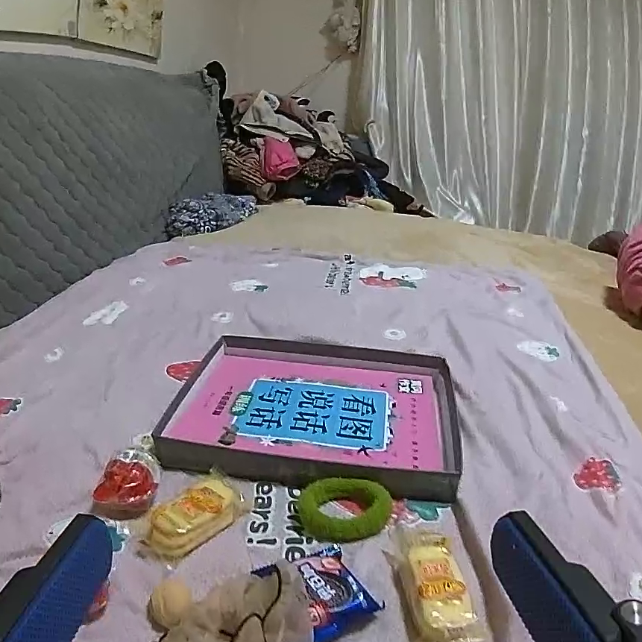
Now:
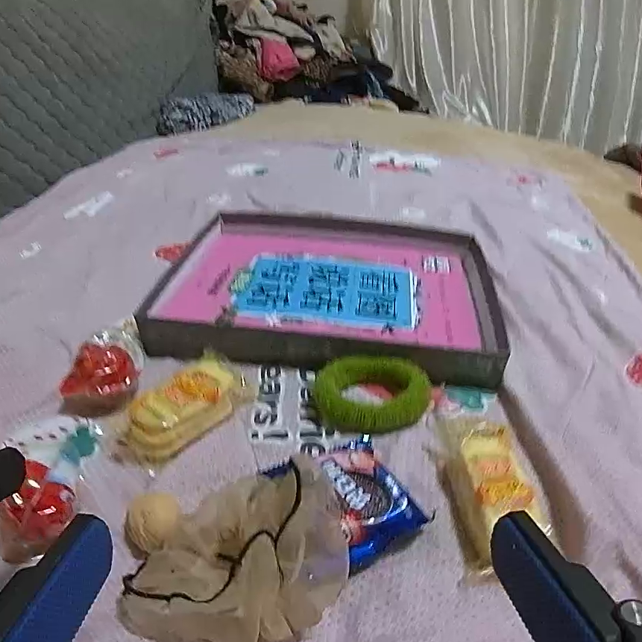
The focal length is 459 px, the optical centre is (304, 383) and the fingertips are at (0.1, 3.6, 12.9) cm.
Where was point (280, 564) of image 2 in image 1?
[265, 637]
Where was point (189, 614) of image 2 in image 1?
out of view
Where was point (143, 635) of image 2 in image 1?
out of view
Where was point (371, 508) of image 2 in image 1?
[336, 599]
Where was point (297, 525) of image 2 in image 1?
[279, 610]
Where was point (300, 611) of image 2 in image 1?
out of view
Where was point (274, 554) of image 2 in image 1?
[262, 630]
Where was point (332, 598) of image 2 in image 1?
out of view
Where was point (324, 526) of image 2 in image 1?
[298, 612]
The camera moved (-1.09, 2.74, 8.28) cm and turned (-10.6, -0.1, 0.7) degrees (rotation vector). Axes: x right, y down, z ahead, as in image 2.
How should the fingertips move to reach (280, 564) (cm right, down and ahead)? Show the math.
Same point in image 1: (265, 637)
Lens distortion: too large to triangulate
Depth ≈ 17.4 cm
Right of the camera ≈ -1.0 cm
Down from the camera ≈ 7.3 cm
Offset = (right, down, depth) - fingertips = (-1.0, 7.3, 17.4) - (0.1, 3.6, 12.9) = (-1.1, 3.7, 4.5) cm
If I closed now, would that point be between the fingertips? no
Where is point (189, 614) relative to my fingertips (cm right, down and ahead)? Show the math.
Same point in image 1: out of view, so can't triangulate
Depth ≈ 16.2 cm
Right of the camera ≈ -4.6 cm
Down from the camera ≈ 9.1 cm
Offset = (right, down, depth) - fingertips = (-4.6, 9.1, 16.2) - (0.1, 3.6, 12.9) = (-4.7, 5.5, 3.3) cm
If I closed now, would that point be between the fingertips? no
